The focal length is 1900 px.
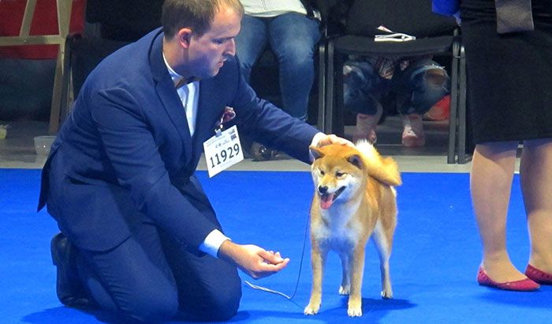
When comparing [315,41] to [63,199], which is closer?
[63,199]

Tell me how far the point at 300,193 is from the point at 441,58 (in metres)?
3.63

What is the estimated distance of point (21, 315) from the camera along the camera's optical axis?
221 inches

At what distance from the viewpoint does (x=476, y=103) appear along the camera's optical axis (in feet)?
19.6

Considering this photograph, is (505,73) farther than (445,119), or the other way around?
(445,119)

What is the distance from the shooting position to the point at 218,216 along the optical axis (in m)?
8.32

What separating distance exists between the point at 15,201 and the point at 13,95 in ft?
19.2

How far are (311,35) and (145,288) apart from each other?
5.97 m

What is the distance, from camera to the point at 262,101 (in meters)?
5.98

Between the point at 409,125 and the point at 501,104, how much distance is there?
21.3 ft

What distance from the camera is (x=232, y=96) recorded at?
18.8 feet

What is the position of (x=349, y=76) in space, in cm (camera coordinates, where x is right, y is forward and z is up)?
(45, 1150, 52)

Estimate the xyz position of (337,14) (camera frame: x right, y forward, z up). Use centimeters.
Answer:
(39, 1197, 93)

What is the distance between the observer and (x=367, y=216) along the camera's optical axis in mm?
5577

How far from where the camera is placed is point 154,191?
197 inches

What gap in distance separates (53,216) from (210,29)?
1.00 m

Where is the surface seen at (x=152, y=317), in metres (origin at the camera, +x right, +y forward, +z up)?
(-0.35, 5.37, -0.44)

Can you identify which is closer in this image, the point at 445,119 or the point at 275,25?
the point at 275,25

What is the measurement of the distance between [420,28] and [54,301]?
6.02 m

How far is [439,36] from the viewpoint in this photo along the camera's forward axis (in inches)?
448

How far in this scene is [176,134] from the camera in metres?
5.35

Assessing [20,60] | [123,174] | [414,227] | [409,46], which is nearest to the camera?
[123,174]

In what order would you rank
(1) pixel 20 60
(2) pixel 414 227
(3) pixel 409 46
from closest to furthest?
(2) pixel 414 227 < (3) pixel 409 46 < (1) pixel 20 60
